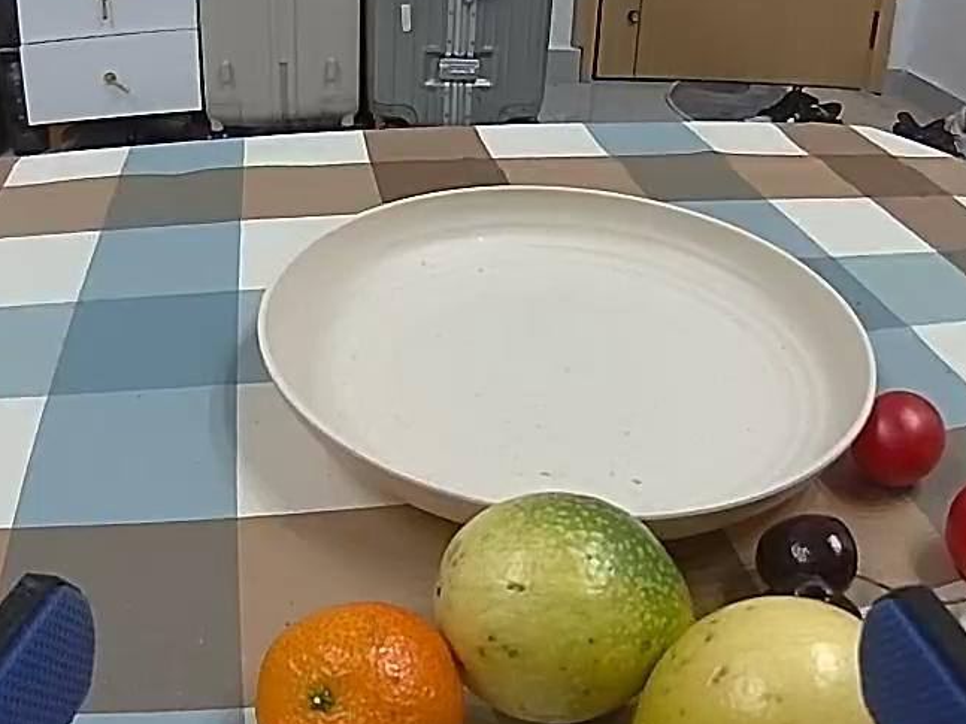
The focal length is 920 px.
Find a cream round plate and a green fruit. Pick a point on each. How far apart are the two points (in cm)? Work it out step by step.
Cream round plate: pixel (502, 342), depth ≈ 35.6 cm
Green fruit: pixel (560, 597), depth ≈ 18.7 cm
Gap in the image plane ≈ 5.0 cm
Depth gap = 35.6 - 18.7 = 16.9 cm
Distance = √(gap in the image plane² + depth gap²) = √(5.0² + 16.9²) = 17.6 cm
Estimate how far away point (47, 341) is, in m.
0.349
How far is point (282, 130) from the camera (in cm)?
185.0
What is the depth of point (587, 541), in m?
0.196
